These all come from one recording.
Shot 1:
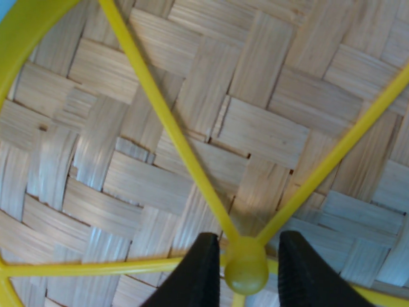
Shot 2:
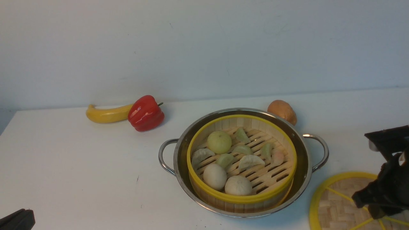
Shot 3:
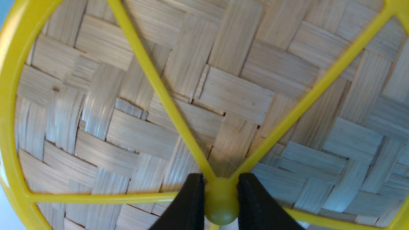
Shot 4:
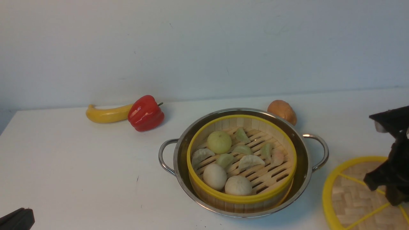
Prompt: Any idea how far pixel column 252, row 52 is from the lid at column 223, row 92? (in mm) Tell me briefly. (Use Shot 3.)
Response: Close to 20 mm.

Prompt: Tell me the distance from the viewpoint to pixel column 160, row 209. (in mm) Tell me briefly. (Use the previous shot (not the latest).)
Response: Around 135 mm.

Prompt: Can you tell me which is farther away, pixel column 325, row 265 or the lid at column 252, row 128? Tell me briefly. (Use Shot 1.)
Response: The farther one is the lid at column 252, row 128.

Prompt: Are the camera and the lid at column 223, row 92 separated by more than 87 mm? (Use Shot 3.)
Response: Yes

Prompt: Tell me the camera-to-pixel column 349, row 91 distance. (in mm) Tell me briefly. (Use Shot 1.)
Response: The camera is 125 mm from pixel column 349, row 91.

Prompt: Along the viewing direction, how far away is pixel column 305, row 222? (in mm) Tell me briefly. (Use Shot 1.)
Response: It's roughly 131 mm from the lens.

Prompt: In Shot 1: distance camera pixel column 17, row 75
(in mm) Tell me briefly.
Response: Approximately 141 mm.

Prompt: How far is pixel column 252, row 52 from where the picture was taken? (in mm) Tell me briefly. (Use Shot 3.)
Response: I'd say 118 mm.

